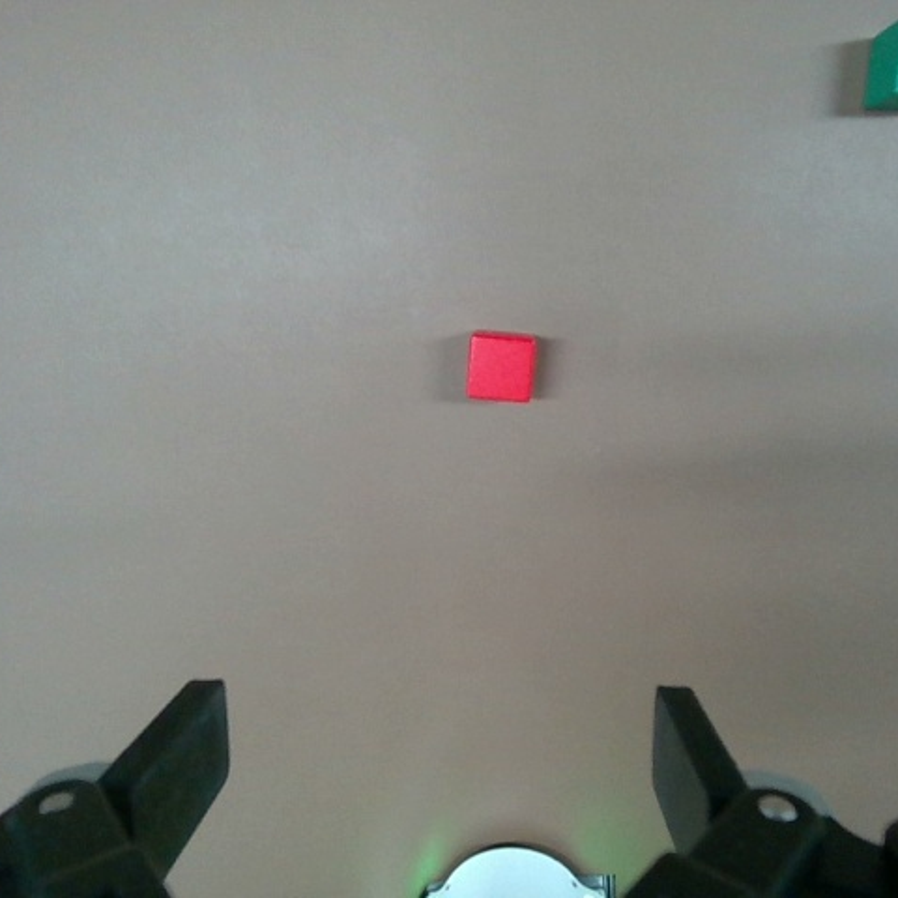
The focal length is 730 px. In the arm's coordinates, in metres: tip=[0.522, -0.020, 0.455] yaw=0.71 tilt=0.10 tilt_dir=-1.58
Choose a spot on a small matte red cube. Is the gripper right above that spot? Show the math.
Small matte red cube: at (500, 356)
Where the gripper would land: (512, 438)
Error right in the picture ≈ -0.007 m
Error up in the picture ≈ 0.072 m
Picture right, in the arm's axes = (cos(yaw), sin(yaw)) = (cos(0.71), sin(0.71)) = (0.758, 0.652)
Picture up, in the arm's axes = (-sin(yaw), cos(yaw)) = (-0.652, 0.758)
Move = error right × picture right + error up × picture up = -0.007 × (0.758, 0.652) + 0.072 × (-0.652, 0.758) = (-0.052, 0.050) m
Goal = tip + move = (0.522, -0.020) + (-0.052, 0.050) = (0.470, 0.030) m
Length of the move = √((-0.052)² + 0.050²) = 0.072 m
Lined up (within 0.02 m)? 0.072 ≥ 0.02, so no
